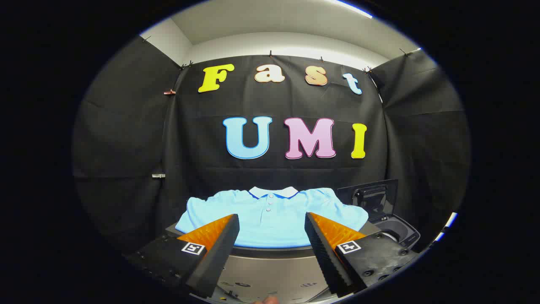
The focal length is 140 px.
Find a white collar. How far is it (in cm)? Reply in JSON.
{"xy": [289, 191], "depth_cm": 41.5}
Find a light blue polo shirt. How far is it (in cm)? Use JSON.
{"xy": [271, 210], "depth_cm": 29.1}
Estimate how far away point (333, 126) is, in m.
0.924
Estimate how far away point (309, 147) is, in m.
0.919
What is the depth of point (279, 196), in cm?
37.3
